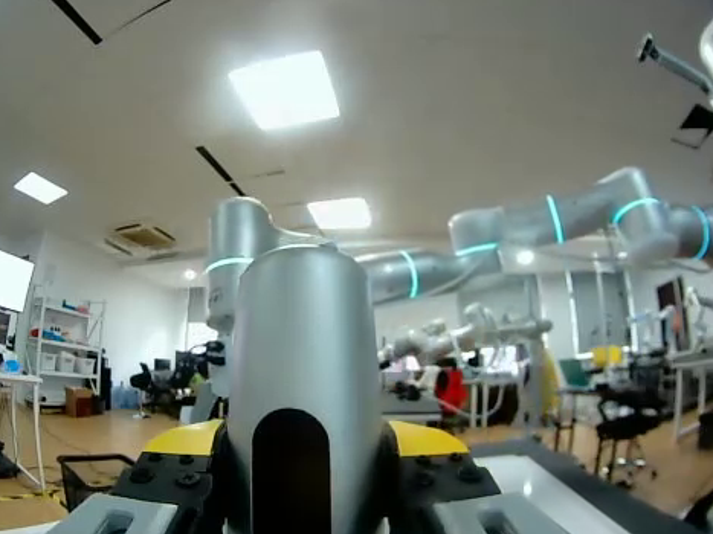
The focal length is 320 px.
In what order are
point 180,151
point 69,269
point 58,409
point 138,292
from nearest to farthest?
1. point 180,151
2. point 58,409
3. point 69,269
4. point 138,292

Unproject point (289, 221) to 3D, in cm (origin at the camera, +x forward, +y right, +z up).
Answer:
(371.8, -77.9, 53.4)

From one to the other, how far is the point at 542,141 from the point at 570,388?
77.58 inches

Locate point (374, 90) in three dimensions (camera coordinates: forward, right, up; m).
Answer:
(1.952, 0.157, 1.187)

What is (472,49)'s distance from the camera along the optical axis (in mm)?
1568

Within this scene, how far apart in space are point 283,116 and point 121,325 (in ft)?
14.63

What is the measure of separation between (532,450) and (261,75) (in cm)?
211.9

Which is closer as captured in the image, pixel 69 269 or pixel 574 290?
pixel 69 269

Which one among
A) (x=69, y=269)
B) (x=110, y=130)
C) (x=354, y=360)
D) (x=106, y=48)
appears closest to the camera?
(x=354, y=360)

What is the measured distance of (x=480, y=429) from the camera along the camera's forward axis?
3760 millimetres

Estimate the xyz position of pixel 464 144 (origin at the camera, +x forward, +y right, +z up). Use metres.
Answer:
(2.464, 0.925, 1.022)

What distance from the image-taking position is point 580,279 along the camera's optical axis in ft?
15.63

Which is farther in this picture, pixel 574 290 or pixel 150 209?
pixel 574 290

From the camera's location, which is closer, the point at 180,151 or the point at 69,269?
the point at 180,151

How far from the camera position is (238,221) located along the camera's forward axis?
0.43 metres

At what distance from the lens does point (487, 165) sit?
2.73 m

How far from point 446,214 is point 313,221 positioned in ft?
5.09

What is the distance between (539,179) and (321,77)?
2.37 metres

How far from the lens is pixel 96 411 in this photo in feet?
9.99

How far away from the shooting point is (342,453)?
0.250 feet

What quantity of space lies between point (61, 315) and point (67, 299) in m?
0.26

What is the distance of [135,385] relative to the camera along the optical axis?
373.6cm

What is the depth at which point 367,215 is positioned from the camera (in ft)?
11.95
